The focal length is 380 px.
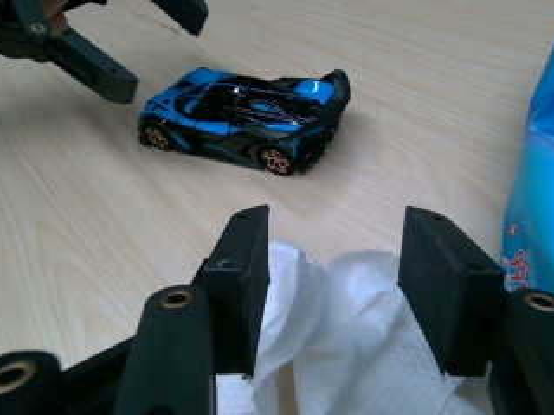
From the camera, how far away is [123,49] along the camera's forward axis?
1.268ft

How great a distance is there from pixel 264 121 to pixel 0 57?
0.38 meters

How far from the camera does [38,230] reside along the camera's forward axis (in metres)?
0.23

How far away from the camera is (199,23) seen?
0.25m

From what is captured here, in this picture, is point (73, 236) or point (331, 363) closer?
point (331, 363)

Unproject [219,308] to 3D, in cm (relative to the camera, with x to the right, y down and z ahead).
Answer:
(-1.1, 2.0, 7.6)

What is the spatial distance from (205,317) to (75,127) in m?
0.29

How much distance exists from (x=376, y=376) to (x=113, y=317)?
12.3cm

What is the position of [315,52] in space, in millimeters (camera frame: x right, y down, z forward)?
(34, -132, 318)

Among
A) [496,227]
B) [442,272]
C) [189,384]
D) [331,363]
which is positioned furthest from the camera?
[496,227]

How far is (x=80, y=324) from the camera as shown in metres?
0.18

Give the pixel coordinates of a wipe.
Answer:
(340, 344)

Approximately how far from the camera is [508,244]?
14.9 cm

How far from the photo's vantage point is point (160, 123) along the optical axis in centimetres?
24.6

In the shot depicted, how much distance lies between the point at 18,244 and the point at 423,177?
0.776ft

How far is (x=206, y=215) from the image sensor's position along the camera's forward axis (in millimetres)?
216

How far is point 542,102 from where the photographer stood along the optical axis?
0.16 m

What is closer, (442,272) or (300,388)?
(442,272)
